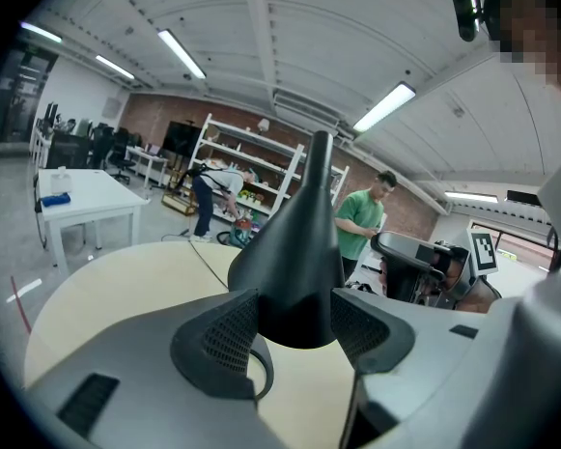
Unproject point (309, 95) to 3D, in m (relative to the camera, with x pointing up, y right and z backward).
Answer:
(2.277, 0.470, -2.002)

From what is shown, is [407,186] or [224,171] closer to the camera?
[224,171]

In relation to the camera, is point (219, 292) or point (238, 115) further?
point (238, 115)

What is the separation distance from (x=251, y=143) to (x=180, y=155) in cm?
174.4

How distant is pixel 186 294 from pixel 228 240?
1.842 meters

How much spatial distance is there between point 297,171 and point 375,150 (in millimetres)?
1930

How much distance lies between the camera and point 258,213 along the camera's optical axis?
10.150 feet

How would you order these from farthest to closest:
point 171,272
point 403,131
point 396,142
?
point 396,142 → point 403,131 → point 171,272

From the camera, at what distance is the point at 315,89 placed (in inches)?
70.38

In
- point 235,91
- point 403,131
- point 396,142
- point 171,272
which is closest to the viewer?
point 171,272

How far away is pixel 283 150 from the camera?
263.2cm

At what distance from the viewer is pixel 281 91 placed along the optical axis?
6.569ft

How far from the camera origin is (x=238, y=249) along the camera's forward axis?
0.784 meters

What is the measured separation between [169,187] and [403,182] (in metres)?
5.674

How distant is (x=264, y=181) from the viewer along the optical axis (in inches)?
119.20

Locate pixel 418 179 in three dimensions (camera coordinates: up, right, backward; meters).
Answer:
(1.086, 3.302, -2.546)

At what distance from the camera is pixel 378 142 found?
240.7cm

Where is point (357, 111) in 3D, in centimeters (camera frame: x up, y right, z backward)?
(190.6, 126.7, -186.1)

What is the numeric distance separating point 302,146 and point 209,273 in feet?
8.494

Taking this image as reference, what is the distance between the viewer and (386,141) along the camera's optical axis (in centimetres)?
220.0

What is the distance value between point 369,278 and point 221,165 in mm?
4226

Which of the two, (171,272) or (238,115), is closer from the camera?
(171,272)

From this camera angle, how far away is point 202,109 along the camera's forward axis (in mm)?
2813
